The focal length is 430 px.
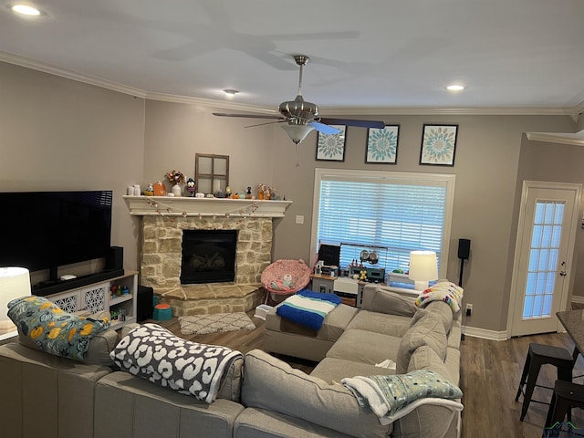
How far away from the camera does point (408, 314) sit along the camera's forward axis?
4324 millimetres

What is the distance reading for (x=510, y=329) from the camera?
17.6 ft

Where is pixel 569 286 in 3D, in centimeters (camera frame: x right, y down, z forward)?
(364, 88, 562)

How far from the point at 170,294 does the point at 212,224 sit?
107 cm

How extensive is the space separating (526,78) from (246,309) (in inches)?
163

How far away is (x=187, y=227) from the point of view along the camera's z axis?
569 cm

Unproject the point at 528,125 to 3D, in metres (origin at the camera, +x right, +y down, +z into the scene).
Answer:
(2.75, -1.09, 4.97)

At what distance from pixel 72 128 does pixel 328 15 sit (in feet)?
10.6

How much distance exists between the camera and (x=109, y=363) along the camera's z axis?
2.32 meters

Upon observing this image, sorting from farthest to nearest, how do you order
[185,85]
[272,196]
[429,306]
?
[272,196]
[185,85]
[429,306]

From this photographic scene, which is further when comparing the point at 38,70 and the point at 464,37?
the point at 38,70

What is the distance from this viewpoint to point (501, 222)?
17.0ft

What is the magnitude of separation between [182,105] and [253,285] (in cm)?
261

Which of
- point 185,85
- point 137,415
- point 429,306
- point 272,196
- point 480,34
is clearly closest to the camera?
point 137,415

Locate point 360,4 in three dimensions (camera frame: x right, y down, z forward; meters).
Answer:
(0.37, -1.15, 2.29)

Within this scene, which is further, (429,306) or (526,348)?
(526,348)

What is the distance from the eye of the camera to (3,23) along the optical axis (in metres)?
2.93

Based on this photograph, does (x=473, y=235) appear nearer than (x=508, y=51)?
No

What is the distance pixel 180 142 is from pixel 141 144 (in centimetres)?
48

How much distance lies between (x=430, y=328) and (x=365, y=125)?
160 centimetres

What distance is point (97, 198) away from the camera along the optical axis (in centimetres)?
475

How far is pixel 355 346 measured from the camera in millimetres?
3545

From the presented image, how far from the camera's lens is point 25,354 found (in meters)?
2.38
